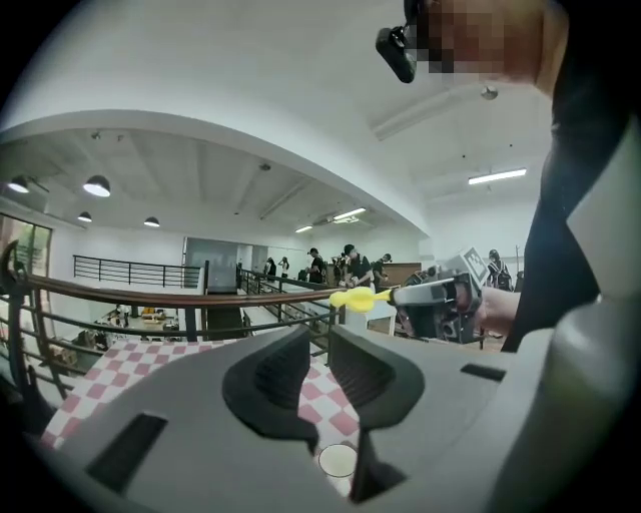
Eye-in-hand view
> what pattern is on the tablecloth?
pink and white checks
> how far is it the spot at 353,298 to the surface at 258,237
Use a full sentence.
Measured point to point, the spot at 353,298 and the surface at 258,237 are 19.9 feet apart.
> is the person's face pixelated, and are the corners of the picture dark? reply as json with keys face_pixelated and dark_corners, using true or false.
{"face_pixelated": true, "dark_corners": true}
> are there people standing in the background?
yes, several people are standing in the background.
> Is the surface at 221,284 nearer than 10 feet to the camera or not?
No
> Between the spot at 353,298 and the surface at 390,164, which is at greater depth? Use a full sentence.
Of the spot at 353,298 and the surface at 390,164, the one farther from the camera is the surface at 390,164.
